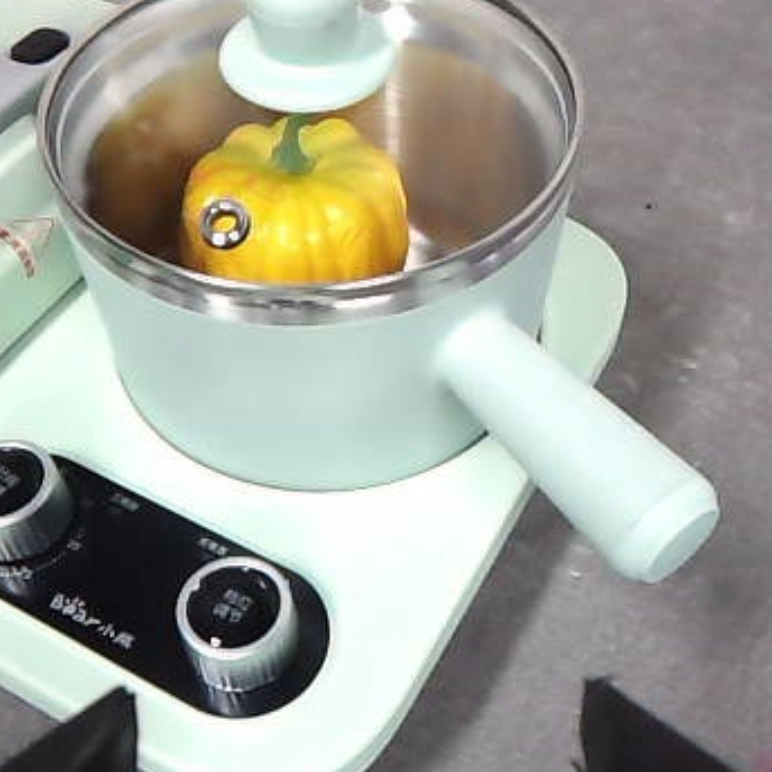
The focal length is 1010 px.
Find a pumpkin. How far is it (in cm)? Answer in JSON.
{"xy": [292, 205], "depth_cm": 33.2}
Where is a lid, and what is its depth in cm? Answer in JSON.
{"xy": [304, 72], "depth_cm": 27.2}
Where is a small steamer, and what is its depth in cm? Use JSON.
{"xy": [335, 378], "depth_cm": 27.9}
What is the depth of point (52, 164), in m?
0.284
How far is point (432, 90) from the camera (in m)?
0.337
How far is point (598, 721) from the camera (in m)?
0.113
